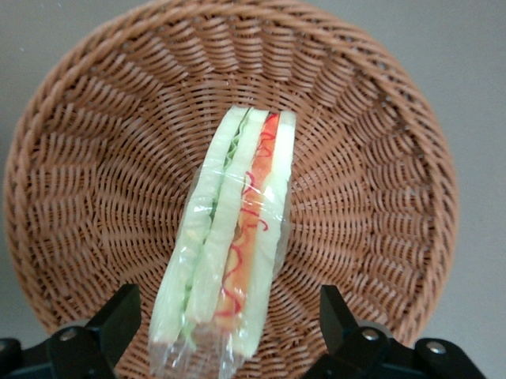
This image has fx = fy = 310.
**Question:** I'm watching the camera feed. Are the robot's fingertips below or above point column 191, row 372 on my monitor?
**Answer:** In the image, the robot's fingertips are above point column 191, row 372.

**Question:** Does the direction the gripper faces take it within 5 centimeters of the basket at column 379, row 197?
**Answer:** No.

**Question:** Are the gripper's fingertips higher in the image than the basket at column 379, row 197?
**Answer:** No.

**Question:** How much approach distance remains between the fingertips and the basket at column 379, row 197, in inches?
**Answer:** Roughly 2.9 inches ahead of the tips.

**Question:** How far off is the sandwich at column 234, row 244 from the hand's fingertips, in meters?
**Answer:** I'd put it at 0.034 meters.

